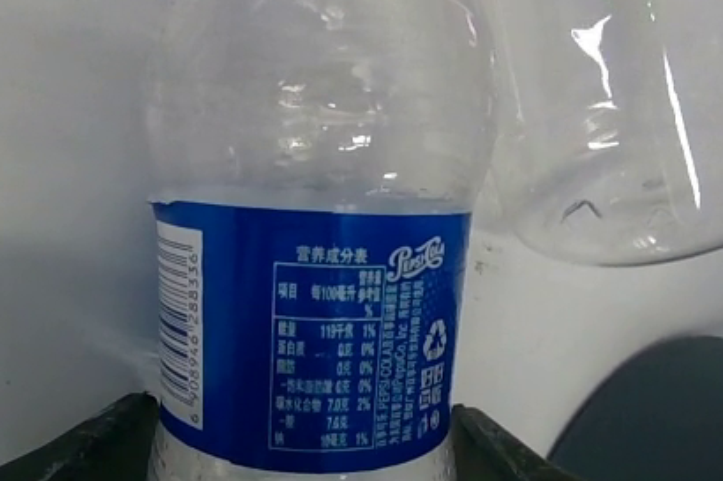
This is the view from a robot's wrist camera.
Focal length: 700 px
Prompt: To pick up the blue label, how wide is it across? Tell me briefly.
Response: The estimated width of the blue label is 5.1 cm.

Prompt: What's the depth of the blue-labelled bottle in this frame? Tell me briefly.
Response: The blue-labelled bottle has a depth from the camera of 10.7 cm.

